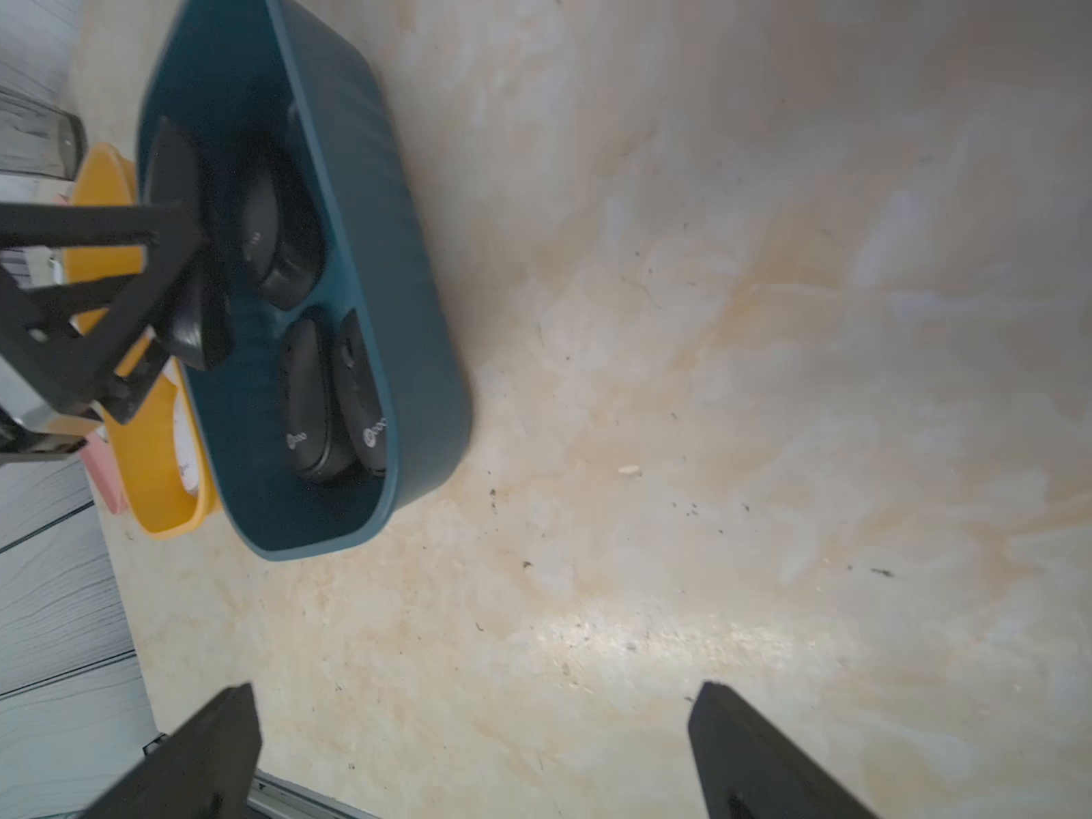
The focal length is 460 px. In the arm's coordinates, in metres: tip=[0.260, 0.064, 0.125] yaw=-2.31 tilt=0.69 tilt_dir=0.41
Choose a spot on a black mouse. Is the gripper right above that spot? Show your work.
Black mouse: at (321, 453)
Spot straight below the gripper: (653, 520)
Offset right in the image ≈ -0.172 m
Offset up in the image ≈ 0.006 m
Image right, in the arm's axes = (cos(yaw), sin(yaw)) = (cos(-2.31), sin(-2.31)) = (-0.674, -0.739)
Image up, in the arm's axes = (-sin(yaw), cos(yaw)) = (0.739, -0.674)
Move = offset right * image right + offset up * image up = -0.172 * (-0.674, -0.739) + 0.006 * (0.739, -0.674) = (0.120, 0.123) m
New position = tip + move = (0.260, 0.064) + (0.120, 0.123) = (0.380, 0.187) m
Length of the move = sqrt(0.120^2 + 0.123^2) = 0.172 m
Lined up (within 0.02 m)? 0.172 >= 0.02, so no
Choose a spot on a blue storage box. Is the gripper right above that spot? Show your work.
Blue storage box: at (293, 72)
Spot straight below the gripper: (653, 520)
Offset right in the image ≈ -0.119 m
Offset up in the image ≈ 0.156 m
Image right, in the arm's axes = (cos(yaw), sin(yaw)) = (cos(-2.31), sin(-2.31)) = (-0.674, -0.739)
Image up, in the arm's axes = (-sin(yaw), cos(yaw)) = (0.739, -0.674)
Move = offset right * image right + offset up * image up = -0.119 * (-0.674, -0.739) + 0.156 * (0.739, -0.674) = (0.195, -0.017) m
New position = tip + move = (0.260, 0.064) + (0.195, -0.017) = (0.455, 0.047) m
Length of the move = sqrt(0.195^2 + (-0.017)^2) = 0.196 m
Lined up (within 0.02 m)? 0.196 >= 0.02, so no
